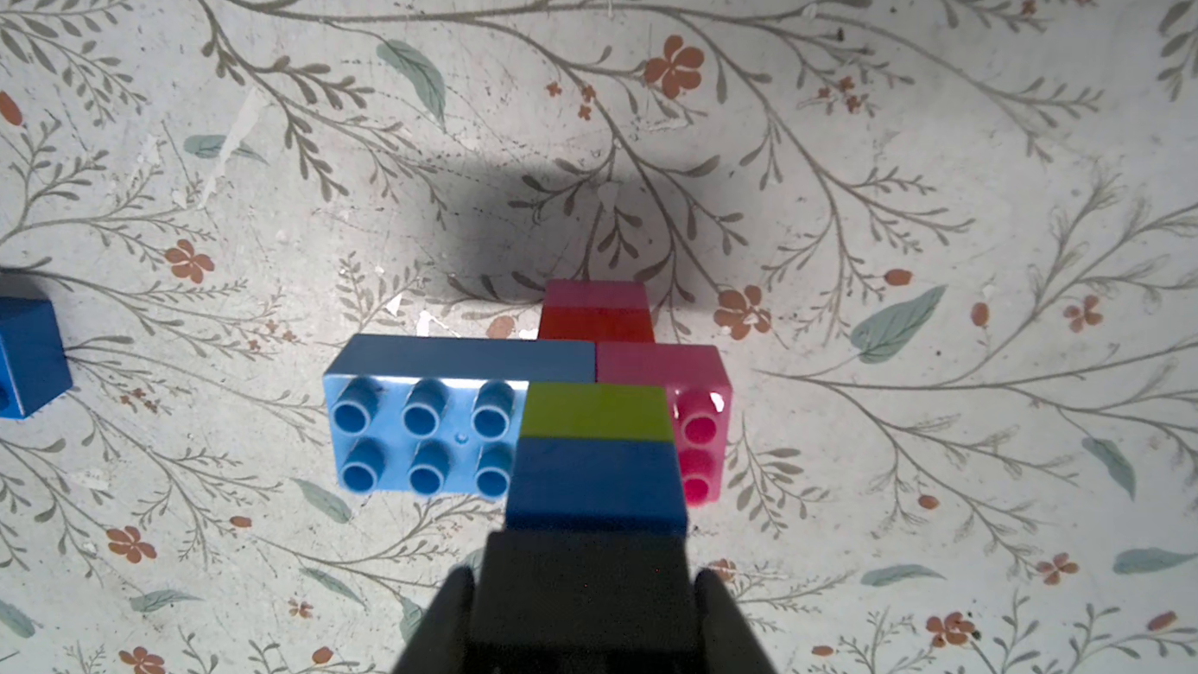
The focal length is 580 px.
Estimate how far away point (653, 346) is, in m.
0.148
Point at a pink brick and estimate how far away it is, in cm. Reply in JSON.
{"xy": [566, 293], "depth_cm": 17.9}
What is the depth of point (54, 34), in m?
0.164
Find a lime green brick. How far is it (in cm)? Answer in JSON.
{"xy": [566, 412], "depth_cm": 12.3}
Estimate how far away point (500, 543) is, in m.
0.089
